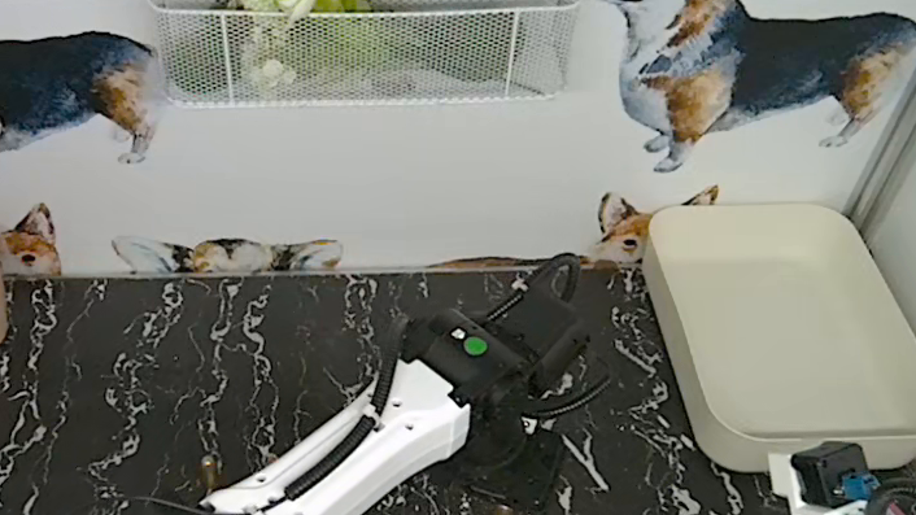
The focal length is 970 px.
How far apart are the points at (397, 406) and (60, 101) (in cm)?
66.1
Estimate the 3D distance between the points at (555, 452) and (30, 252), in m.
0.771
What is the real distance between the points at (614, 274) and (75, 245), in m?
0.697
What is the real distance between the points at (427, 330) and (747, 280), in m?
0.634
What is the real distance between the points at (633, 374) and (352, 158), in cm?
41.7
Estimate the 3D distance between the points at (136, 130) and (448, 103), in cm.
38.0
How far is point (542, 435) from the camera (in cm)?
79.8
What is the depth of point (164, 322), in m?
1.199
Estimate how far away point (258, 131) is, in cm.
112.7
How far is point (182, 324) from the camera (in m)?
1.196
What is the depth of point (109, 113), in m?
1.095
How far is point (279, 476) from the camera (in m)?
0.581
